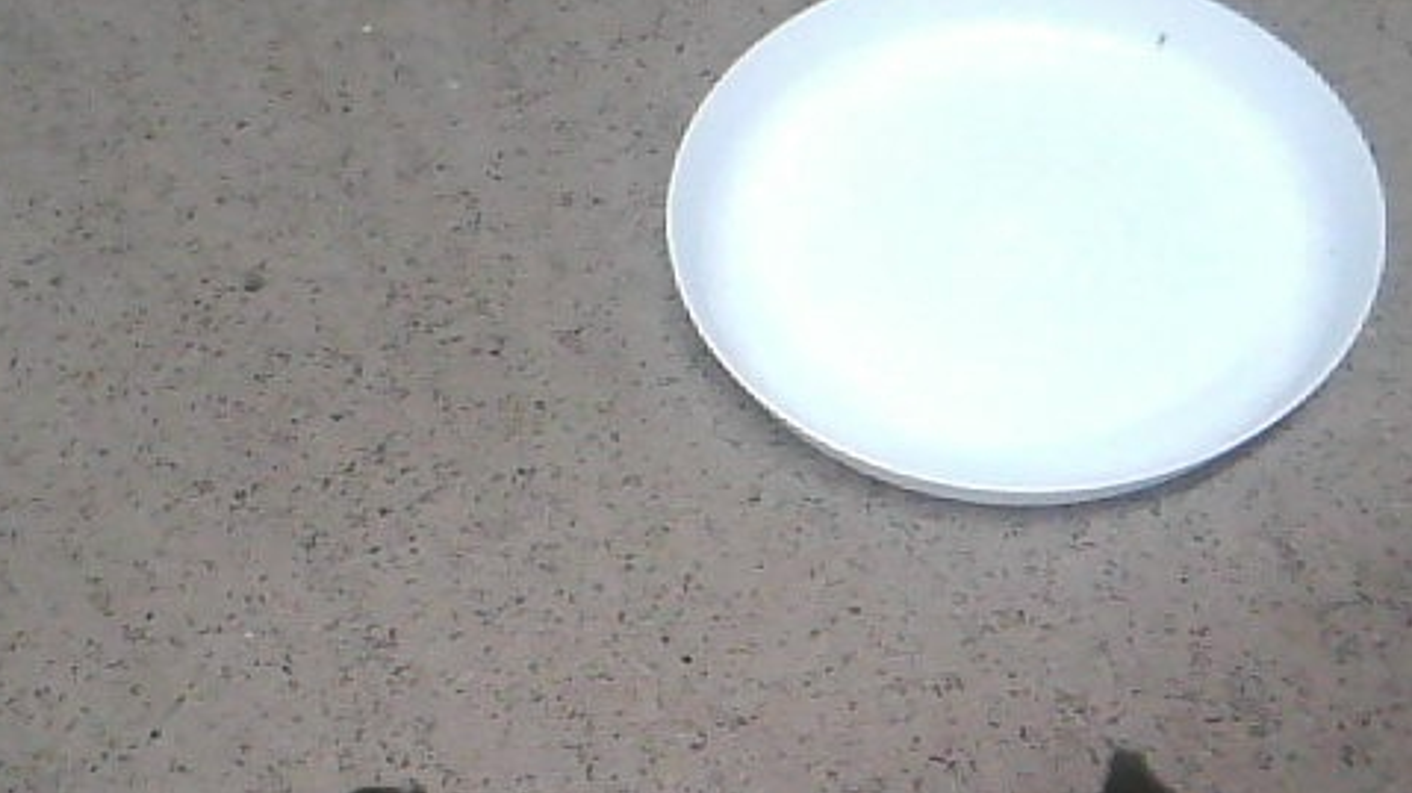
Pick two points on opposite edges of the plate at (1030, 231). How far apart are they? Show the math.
Real span ≈ 18.2 cm
Opposite edges: (667, 231), (1383, 231)
Apparent span = 1383 - 667 = 716 px
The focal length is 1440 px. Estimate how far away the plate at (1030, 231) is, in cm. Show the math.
Depth = focal length * real span / apparent span = 1440 * 18.2 / 716 = 36.6 cm
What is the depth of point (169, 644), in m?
0.349
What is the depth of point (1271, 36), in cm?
39.9
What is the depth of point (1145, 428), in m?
0.357
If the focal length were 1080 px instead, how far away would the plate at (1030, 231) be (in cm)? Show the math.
Depth = focal length * real span / apparent span = 1080 * 18.2 / 716 = 27.5 cm
